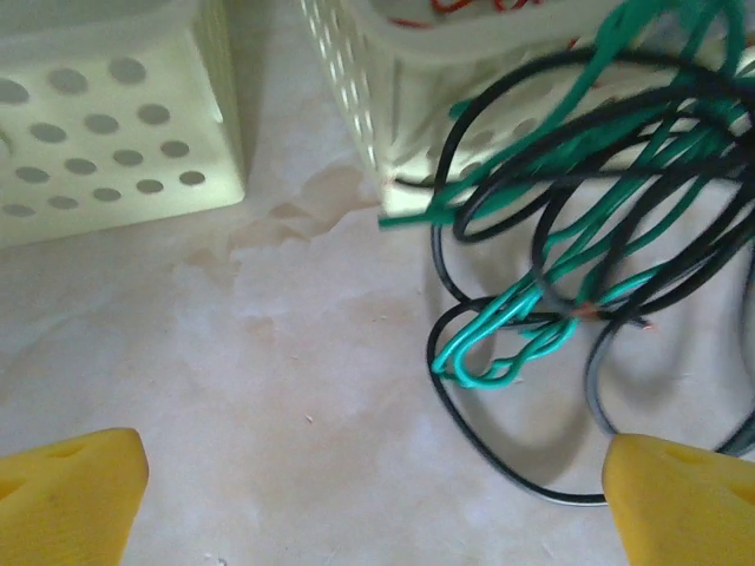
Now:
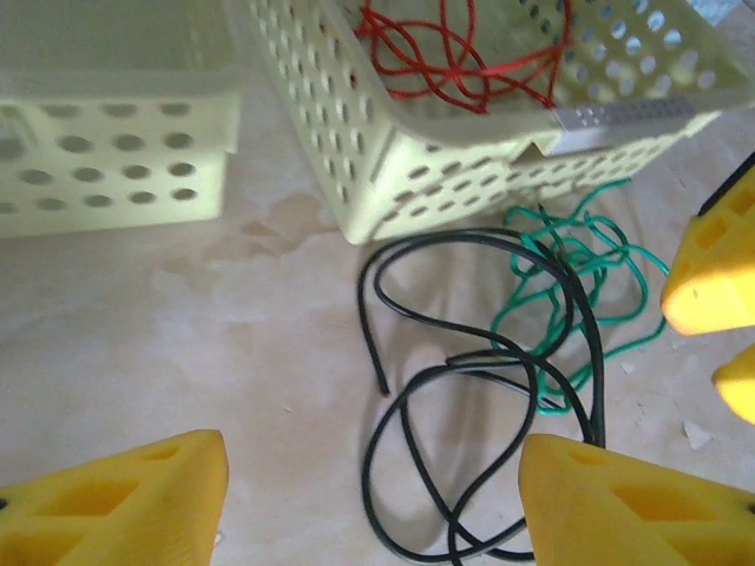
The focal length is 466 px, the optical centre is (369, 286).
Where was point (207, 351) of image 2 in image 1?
[222, 351]
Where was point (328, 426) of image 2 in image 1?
[356, 440]
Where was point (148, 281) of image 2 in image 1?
[167, 276]
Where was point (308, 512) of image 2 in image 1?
[326, 546]
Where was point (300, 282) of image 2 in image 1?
[332, 268]
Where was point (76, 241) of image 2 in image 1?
[102, 239]
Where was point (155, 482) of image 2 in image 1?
on the gripper
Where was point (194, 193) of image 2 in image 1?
[201, 174]
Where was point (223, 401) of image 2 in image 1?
[236, 408]
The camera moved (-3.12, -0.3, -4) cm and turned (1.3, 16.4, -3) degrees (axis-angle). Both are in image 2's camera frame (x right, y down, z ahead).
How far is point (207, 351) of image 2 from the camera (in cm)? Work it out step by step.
Match in image 1: (222, 351)
Lens distortion: small
Without the rotation = (222, 351) rotated by (-1.3, -16.4, 3) degrees = (51, 360)
Shift in x = 51 − 207 = -156 px
Pixels from centre = 51 − 369 = -318 px
Depth = (focal length × move right − pixels from centre × move ahead) ÷ shift = (466 × (-3.12) − (-318) × (-4)) ÷ (-156) = (-1453.92 − 1272) ÷ (-156) = -2725.92 ÷ (-156) = 17.5 cm
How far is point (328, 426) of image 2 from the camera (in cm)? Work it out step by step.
Match in image 1: (356, 440)
Lens distortion: small
Without the rotation = (356, 440) rotated by (-1.3, -16.4, 3) degrees = (208, 456)
Shift in x = 208 − 328 = -120 px
Pixels from centre = 208 − 369 = -161 px
Depth = (focal length × move right − pixels from centre × move ahead) ÷ shift = (466 × (-3.12) − (-161) × (-4)) ÷ (-120) = (-1453.92 − 644) ÷ (-120) = -2097.92 ÷ (-120) = 17.5 cm
